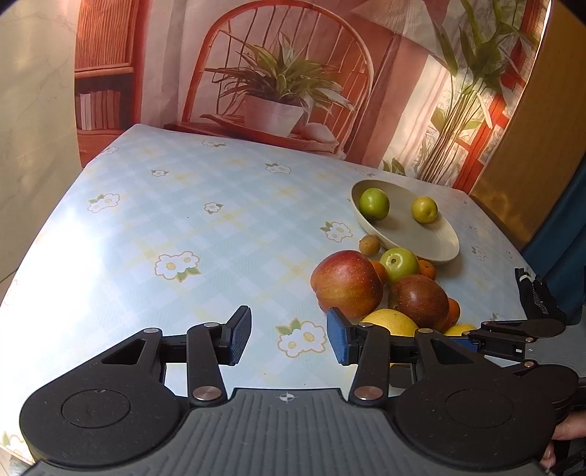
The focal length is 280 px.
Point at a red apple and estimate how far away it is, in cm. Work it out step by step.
Pixel: (344, 281)
Opposite edges: (319, 305), (373, 267)
Apparent size = sqrt((373 - 319)**2 + (305 - 267)**2) = 66 px
True size ~ 6.0 cm
Depth = focal length * true size / apparent size = 280 * 6.0 / 66 = 25.5 cm
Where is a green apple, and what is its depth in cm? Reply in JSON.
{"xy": [399, 263], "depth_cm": 29.2}
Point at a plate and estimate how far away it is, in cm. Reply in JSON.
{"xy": [434, 242], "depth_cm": 40.7}
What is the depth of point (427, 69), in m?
0.51
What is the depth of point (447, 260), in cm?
34.6
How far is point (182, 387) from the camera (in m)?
0.18
